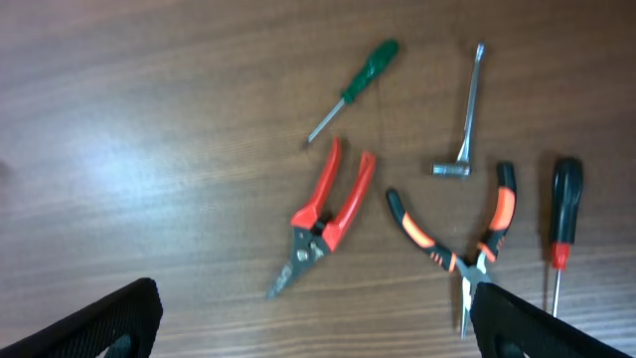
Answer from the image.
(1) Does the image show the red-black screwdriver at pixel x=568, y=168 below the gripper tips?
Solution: no
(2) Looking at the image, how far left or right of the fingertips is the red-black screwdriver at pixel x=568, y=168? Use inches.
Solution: right by 9 in
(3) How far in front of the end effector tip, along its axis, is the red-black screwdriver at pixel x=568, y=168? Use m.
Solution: about 0.19 m
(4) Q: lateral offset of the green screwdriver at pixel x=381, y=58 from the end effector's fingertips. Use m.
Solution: right by 0.06 m
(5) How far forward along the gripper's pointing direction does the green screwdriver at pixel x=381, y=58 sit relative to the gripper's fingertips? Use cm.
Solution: about 25 cm
